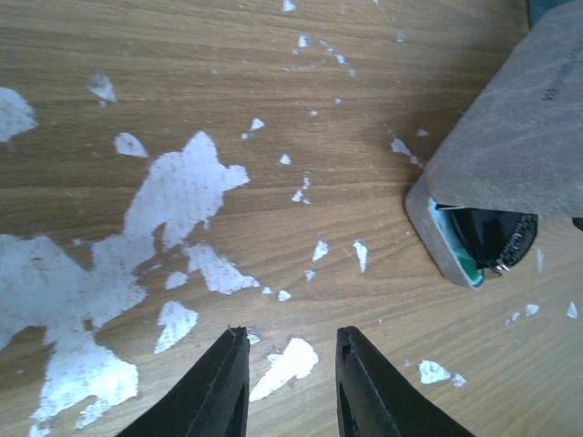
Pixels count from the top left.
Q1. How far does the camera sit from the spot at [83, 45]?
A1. 10.9 cm

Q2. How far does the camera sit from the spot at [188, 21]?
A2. 12.5 cm

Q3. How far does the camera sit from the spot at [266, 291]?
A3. 14.3 cm

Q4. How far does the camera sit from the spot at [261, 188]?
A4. 14.1 cm

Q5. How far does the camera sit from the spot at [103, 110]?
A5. 11.2 cm

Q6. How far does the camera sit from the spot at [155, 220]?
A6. 12.1 cm

